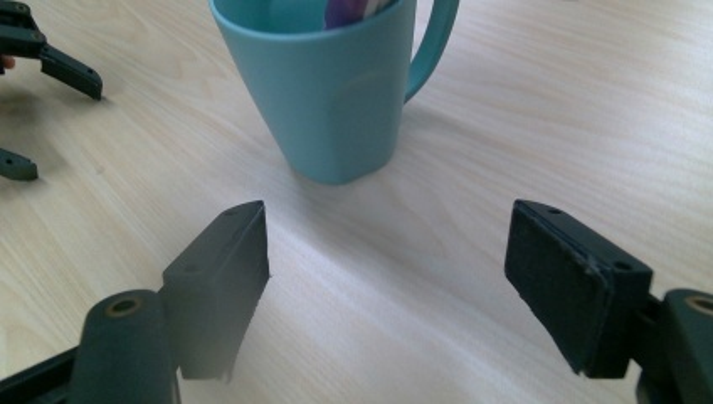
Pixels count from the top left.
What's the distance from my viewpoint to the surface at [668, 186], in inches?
About 7.9 inches

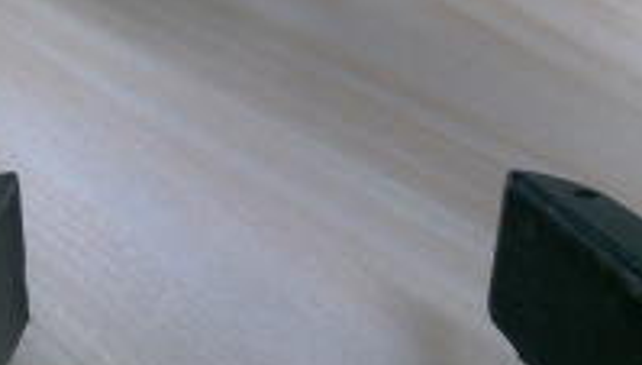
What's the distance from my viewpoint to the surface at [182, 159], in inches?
About 5.6 inches

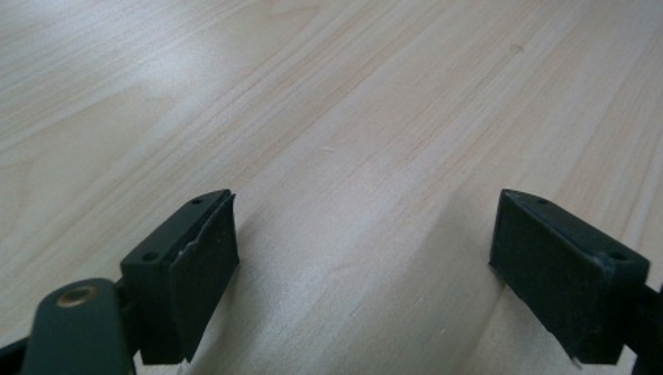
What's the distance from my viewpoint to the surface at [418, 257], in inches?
About 4.4 inches

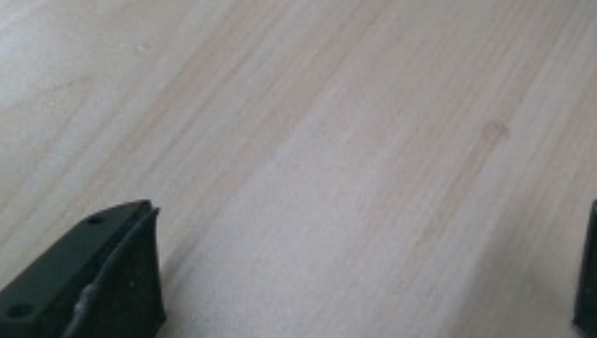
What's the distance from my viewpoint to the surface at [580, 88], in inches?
About 5.2 inches

